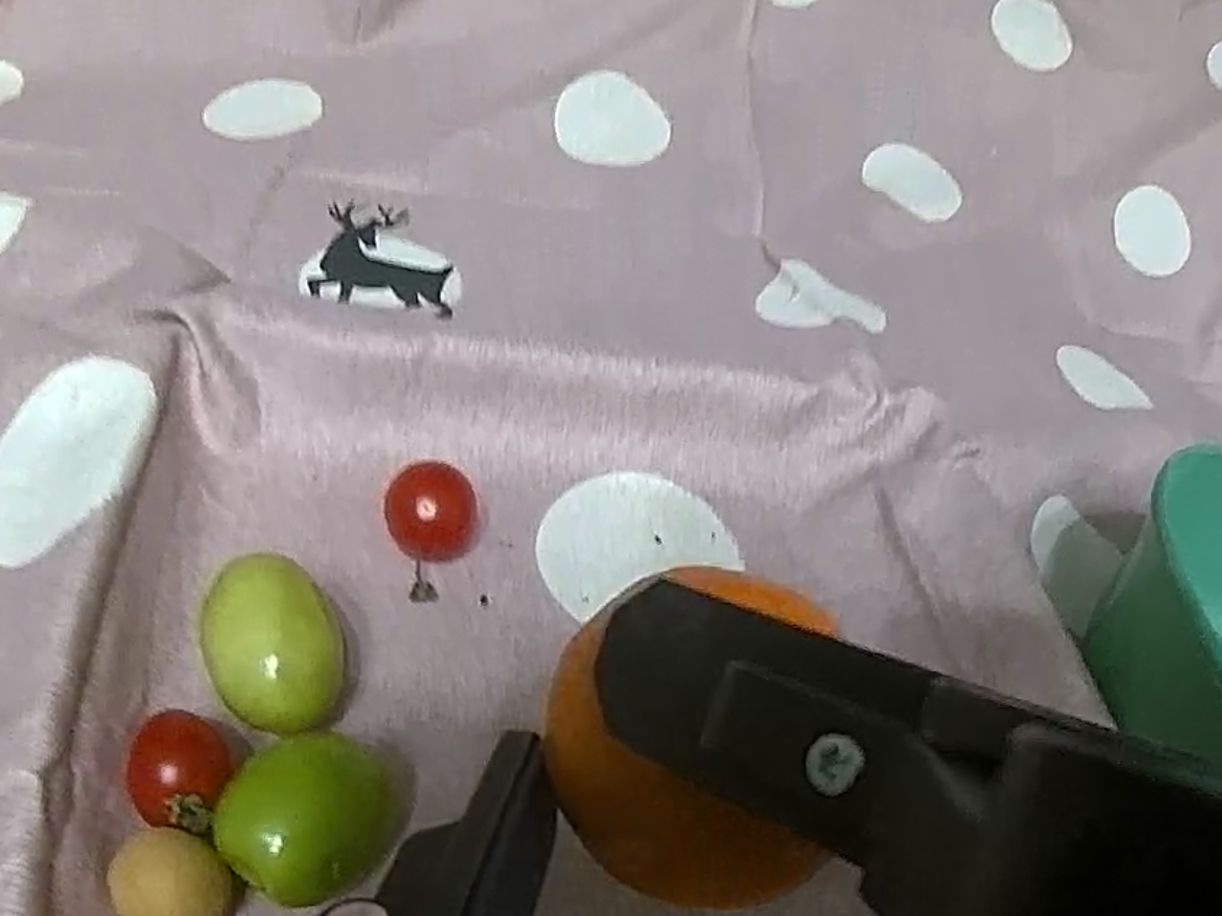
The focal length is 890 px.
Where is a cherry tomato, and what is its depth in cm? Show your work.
Pixel: (429, 510)
Opposite edges: (392, 541), (480, 511)
Size in pixels = √((480 - 392)² + (541 - 511)²) = 93 px
True size ≈ 2.6 cm
Distance = focal length × true size / size in pixels = 890 × 2.6 / 93 = 24.9 cm
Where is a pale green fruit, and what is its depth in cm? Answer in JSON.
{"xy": [271, 642], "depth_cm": 17.7}
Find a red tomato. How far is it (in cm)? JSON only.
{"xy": [179, 765], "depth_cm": 15.4}
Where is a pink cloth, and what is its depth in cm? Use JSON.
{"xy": [577, 394], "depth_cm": 28.5}
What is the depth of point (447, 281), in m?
0.338
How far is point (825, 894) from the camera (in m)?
0.208
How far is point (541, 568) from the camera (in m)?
0.257
